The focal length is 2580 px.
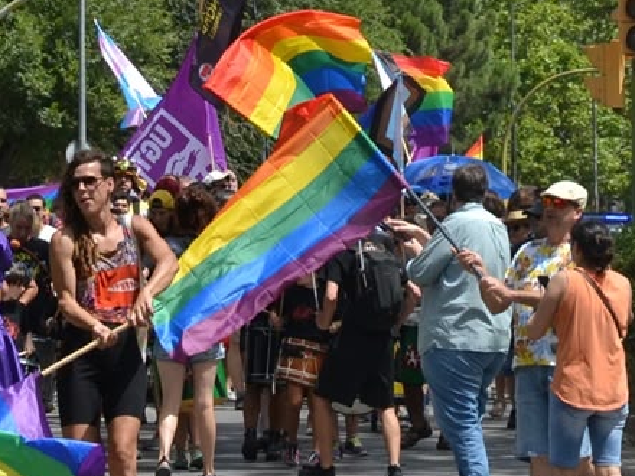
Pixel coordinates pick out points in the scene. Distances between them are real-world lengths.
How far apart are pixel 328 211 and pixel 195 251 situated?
2.07 feet

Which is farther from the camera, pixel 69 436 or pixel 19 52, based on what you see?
pixel 19 52

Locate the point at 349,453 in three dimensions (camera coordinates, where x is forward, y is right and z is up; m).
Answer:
(17.01, 0.21, -1.42)

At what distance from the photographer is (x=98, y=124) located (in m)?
60.0

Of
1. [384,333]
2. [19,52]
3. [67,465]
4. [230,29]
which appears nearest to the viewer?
[67,465]

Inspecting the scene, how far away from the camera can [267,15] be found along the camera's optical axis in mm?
65264

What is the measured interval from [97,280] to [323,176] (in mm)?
1290

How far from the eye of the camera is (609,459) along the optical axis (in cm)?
1094

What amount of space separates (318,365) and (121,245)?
177 inches

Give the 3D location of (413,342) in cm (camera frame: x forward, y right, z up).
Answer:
(1743, 64, -70)

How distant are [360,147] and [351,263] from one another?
134 inches

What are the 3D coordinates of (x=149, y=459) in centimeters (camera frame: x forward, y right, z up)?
(1661, -108, -143)

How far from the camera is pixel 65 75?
58912 mm

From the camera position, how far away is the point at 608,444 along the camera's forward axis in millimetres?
10961

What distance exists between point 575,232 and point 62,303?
7.16 ft

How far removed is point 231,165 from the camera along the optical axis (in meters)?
63.6

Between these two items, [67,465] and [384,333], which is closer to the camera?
[67,465]

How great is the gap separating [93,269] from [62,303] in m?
0.29

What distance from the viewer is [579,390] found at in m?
10.9

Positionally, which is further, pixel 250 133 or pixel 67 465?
pixel 250 133

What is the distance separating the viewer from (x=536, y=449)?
1136 cm

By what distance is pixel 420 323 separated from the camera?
12850mm

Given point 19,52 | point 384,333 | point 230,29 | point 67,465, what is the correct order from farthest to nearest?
point 19,52
point 230,29
point 384,333
point 67,465
